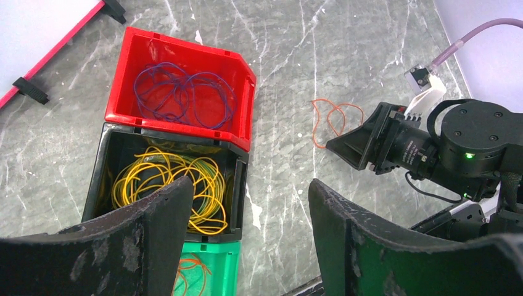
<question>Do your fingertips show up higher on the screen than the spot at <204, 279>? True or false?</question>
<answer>true</answer>
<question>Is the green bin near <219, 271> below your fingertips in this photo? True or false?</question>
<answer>true</answer>
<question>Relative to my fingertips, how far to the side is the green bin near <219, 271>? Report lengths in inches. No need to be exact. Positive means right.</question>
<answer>-2</answer>
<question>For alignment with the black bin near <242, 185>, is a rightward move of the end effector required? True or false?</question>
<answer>false</answer>
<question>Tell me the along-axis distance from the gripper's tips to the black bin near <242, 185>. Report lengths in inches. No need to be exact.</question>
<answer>4</answer>
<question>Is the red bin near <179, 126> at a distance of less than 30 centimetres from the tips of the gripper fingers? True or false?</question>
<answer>true</answer>
